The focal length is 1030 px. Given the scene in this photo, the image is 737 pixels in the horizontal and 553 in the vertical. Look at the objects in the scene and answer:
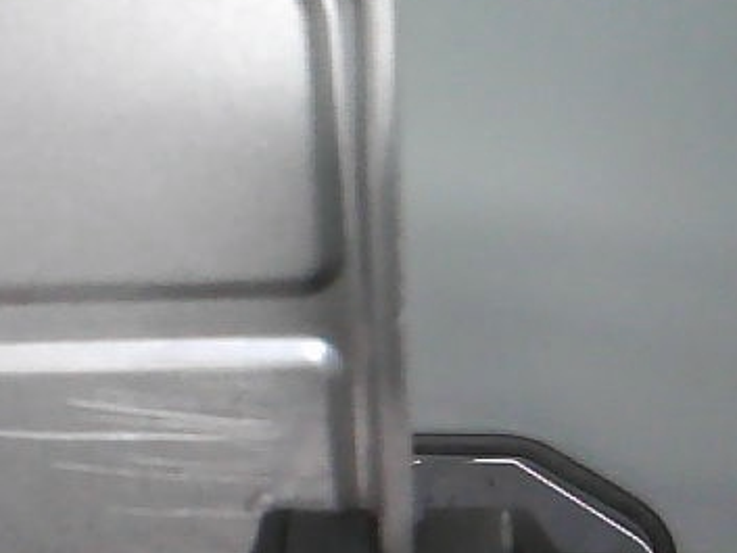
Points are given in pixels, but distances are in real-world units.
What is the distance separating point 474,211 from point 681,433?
26.8cm

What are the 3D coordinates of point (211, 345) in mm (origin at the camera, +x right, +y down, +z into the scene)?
(-19, 8, 123)

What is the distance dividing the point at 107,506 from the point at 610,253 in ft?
2.668

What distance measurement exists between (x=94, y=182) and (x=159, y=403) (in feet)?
0.091

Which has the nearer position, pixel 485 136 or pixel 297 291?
pixel 297 291

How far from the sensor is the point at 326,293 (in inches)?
4.77

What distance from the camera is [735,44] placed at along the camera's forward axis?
91.1 cm

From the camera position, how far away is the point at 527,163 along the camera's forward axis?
2.979 ft

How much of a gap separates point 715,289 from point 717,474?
0.163 m

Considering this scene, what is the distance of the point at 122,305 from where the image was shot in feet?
0.399

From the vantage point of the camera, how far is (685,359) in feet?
2.958

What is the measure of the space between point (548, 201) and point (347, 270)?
2.646 ft

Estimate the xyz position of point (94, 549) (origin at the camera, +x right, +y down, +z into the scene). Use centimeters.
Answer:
(-3.4, 3.5, 13.0)

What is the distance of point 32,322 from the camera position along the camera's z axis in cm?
12.4

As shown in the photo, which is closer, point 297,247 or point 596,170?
point 297,247

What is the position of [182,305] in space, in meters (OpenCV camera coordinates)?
(-0.022, 0.003, 0.121)

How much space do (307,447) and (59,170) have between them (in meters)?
0.043

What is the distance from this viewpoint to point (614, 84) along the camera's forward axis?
3.004 ft

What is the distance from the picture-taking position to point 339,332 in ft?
0.402

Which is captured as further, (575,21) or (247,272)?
(575,21)

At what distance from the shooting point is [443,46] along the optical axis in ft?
3.038
